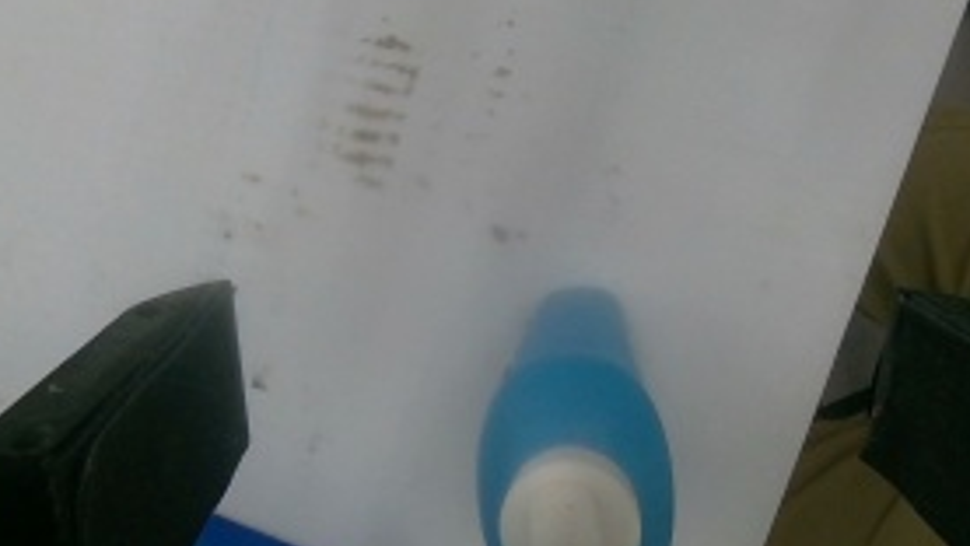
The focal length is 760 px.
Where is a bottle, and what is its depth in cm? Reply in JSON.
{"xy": [572, 460], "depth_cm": 17.7}
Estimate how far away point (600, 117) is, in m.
0.350
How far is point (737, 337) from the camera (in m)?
0.350
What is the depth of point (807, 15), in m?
0.334
